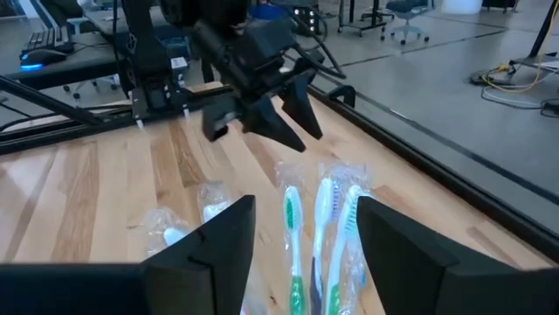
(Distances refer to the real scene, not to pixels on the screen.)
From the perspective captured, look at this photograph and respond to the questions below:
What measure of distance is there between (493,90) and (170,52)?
3206mm

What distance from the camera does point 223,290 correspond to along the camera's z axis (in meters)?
0.067

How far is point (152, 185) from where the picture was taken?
469 millimetres

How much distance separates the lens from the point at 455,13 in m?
5.358

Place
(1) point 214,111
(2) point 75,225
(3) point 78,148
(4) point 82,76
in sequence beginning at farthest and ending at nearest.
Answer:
(4) point 82,76
(3) point 78,148
(2) point 75,225
(1) point 214,111

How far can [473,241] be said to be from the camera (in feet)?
1.127

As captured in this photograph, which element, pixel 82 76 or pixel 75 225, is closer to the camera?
pixel 75 225

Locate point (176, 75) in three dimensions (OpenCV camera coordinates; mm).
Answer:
(-246, -198, 679)

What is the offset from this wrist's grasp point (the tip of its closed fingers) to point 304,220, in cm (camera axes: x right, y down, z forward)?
(2.3, 6.7, 28.0)

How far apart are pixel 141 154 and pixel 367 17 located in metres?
5.498

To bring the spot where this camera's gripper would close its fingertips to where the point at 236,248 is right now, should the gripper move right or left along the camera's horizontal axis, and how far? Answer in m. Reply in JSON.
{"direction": "left", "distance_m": 0.022}

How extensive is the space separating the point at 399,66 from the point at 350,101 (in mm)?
3232

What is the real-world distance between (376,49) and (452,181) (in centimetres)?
414.3

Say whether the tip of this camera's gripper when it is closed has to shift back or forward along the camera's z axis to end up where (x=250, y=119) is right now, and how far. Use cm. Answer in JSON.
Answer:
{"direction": "forward", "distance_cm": 21.7}

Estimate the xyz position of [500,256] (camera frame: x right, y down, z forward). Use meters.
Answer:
(0.255, 0.113, 0.325)

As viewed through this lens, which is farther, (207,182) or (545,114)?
(545,114)

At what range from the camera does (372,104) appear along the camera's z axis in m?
2.618

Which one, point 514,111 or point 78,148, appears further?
point 514,111

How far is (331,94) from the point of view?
2.199ft

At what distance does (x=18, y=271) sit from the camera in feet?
0.117

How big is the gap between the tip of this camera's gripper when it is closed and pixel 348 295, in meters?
0.101

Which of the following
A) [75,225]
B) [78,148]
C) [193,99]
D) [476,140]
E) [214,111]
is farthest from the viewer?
[476,140]

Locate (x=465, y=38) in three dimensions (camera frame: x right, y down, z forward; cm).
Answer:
(284.4, -183.3, 429.2)

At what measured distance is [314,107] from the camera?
68.3 centimetres

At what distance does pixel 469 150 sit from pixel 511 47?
286.1 cm

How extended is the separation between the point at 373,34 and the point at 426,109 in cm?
280.6

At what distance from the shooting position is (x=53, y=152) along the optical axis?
0.574m
